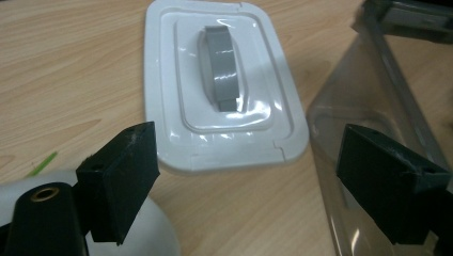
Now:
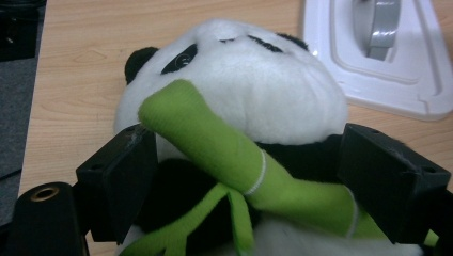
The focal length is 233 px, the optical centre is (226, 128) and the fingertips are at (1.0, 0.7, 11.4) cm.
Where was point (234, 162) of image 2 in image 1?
out of view
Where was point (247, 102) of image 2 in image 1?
out of view
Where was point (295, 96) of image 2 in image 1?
out of view
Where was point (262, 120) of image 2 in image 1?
out of view
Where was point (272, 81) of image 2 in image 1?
out of view
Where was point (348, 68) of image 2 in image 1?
[201, 132]
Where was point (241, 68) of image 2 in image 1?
out of view
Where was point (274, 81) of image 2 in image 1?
out of view
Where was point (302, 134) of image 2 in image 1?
out of view
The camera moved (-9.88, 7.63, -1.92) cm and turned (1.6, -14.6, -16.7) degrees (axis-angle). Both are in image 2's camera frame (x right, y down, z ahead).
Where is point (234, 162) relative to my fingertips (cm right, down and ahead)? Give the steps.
In image 1: out of view, so can't triangulate
Depth by eye ≈ 7.9 cm
Right of the camera = (x - centre x) × depth / focal length = (234 - 226) × 7.9 / 233 = 0.3 cm
Down from the camera = (y - centre y) × depth / focal length = (162 - 128) × 7.9 / 233 = 1.2 cm
From the fingertips = (right, down, depth) - fingertips = (0.3, 1.2, 7.9) - (1.0, 0.7, 11.4) = (-0.7, 0.5, -3.5) cm
Between the fingers? maybe
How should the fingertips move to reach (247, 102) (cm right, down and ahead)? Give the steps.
In image 1: out of view, so can't triangulate
Depth by eye ≈ 12.1 cm
Right of the camera = (x - centre x) × depth / focal length = (247 - 226) × 12.1 / 233 = 1.1 cm
Down from the camera = (y - centre y) × depth / focal length = (102 - 128) × 12.1 / 233 = -1.4 cm
From the fingertips = (right, down, depth) - fingertips = (1.1, -1.4, 12.1) - (1.0, 0.7, 11.4) = (0.1, -2.1, 0.7) cm
Between the fingers? maybe
